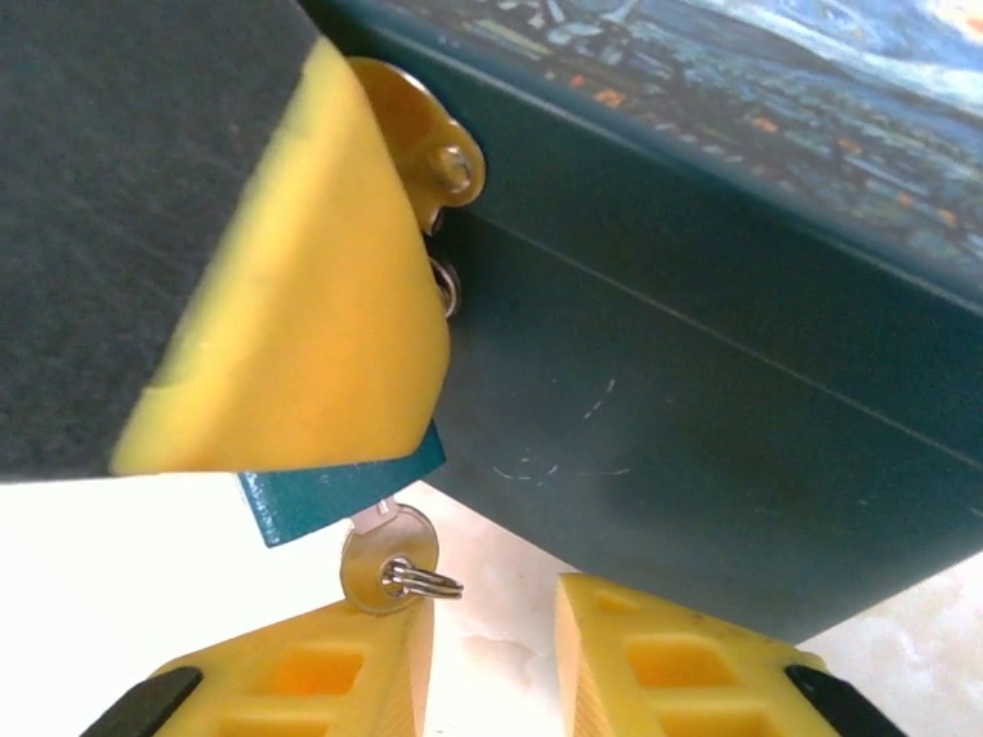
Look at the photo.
Which of the brass hasp or the key @ 386,558 survives longer if the picture is cropped downward from its top?
A. the brass hasp
B. the key
B
Cropping away the lower part of the picture bit by bit, which of the key @ 386,558 or the brass hasp is the last to remain?
A. the brass hasp
B. the key
A
From the viewpoint of someone looking out from the camera, is the padlock on their left or right?
A. right
B. left
B
